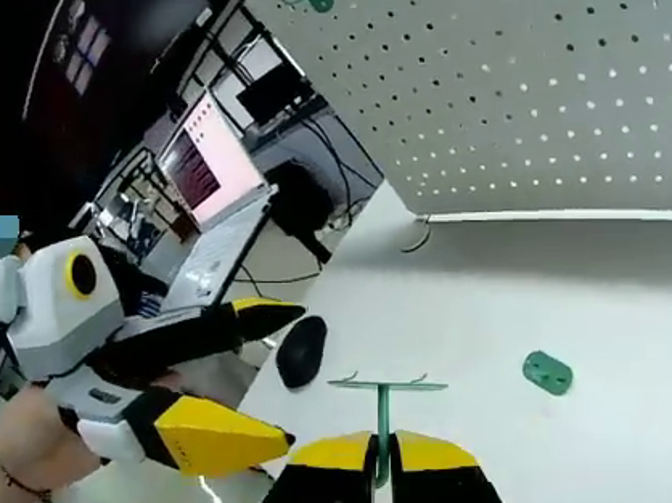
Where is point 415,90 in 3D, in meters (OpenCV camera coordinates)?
(0.073, -0.159, 0.301)

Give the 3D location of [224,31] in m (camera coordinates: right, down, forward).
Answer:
(-1.712, -3.180, 3.987)

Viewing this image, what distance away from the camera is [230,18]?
3.803m

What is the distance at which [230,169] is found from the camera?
648mm

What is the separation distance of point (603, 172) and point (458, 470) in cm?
29.4

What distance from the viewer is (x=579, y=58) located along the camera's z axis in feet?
0.567

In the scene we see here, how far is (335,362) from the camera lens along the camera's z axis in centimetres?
38.7

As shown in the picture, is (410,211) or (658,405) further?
(410,211)

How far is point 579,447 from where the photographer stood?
0.520ft

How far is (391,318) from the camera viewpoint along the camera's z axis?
0.375 meters

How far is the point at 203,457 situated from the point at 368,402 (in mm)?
240

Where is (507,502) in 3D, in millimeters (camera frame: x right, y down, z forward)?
(114, 175, 166)

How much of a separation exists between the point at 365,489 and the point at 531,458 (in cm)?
19.4

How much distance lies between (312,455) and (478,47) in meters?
0.289

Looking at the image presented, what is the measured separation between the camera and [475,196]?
36.5 centimetres

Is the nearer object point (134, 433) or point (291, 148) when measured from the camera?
point (134, 433)

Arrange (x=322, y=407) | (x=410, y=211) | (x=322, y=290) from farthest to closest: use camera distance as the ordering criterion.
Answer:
1. (x=322, y=290)
2. (x=410, y=211)
3. (x=322, y=407)

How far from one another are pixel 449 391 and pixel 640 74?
0.307 meters

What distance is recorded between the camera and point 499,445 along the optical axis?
203mm

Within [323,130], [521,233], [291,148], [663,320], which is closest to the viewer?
[663,320]

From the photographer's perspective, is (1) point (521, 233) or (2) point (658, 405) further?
(1) point (521, 233)

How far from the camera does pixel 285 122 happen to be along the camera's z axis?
261.4 centimetres

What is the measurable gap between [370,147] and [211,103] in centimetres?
35.6
